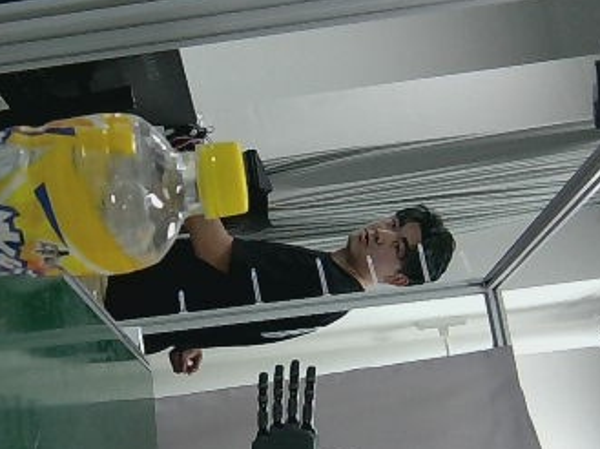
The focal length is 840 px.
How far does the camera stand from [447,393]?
1.794 m

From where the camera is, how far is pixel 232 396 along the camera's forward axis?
180.0 cm

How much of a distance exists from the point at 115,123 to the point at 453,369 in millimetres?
1570

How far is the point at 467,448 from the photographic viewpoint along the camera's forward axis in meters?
1.757

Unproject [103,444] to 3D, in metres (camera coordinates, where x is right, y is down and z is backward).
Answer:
(-0.253, 0.283, -1.049)

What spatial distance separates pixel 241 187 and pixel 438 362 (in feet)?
5.041

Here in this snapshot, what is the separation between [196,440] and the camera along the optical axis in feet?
5.810

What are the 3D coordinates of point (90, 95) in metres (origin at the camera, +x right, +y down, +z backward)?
(-0.333, -0.205, -1.326)

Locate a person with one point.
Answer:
[349, 258]

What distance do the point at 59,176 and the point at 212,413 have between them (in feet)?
5.046

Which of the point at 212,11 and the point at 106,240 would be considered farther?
the point at 212,11

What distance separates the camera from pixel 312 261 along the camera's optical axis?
212.0 cm

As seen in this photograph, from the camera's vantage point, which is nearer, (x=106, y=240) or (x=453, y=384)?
(x=106, y=240)

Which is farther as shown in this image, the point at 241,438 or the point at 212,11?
the point at 241,438

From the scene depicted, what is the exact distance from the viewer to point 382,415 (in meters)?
1.782

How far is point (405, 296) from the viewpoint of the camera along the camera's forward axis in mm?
1867

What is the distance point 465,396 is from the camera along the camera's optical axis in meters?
1.790

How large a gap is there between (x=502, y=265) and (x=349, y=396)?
0.416 m
